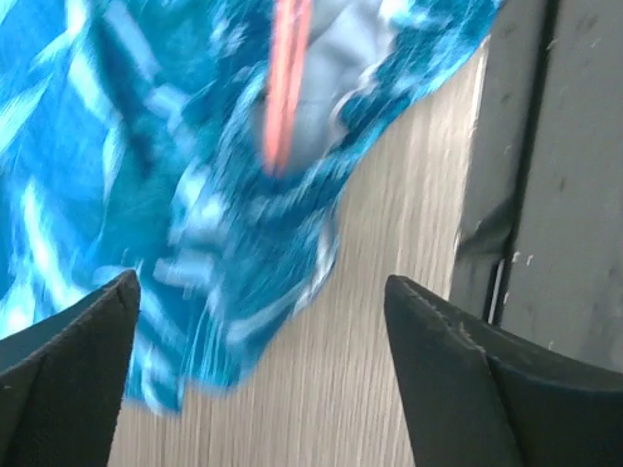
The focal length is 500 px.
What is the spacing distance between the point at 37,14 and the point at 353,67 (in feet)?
0.498

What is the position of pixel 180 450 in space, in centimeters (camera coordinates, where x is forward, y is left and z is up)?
(31.7, 8.5, -14.0)

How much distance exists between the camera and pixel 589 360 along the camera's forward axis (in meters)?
0.266

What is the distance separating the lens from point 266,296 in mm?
267

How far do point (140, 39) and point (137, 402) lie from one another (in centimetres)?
21.8

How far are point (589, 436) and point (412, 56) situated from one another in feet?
0.664

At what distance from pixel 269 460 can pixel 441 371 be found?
0.238m

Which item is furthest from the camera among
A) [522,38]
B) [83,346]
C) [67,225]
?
[522,38]

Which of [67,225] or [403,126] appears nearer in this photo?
[67,225]

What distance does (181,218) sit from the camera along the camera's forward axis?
251 millimetres

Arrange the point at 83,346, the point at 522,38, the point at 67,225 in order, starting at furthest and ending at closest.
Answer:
the point at 522,38 > the point at 67,225 > the point at 83,346

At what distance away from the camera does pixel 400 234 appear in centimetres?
27.5

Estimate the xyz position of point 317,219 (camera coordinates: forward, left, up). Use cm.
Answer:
(25.7, -0.3, 0.7)

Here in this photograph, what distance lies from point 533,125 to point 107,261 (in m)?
0.232

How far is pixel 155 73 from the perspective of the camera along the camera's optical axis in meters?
0.234

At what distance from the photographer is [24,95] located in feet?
0.729

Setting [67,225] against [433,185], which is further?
[433,185]

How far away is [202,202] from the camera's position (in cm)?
25.0

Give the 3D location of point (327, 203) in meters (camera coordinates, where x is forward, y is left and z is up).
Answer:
(0.255, -0.008, 0.016)

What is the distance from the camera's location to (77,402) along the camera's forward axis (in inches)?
3.80

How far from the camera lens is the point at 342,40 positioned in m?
0.243

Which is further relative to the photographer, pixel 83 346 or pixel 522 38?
pixel 522 38

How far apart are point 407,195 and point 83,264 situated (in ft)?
0.575
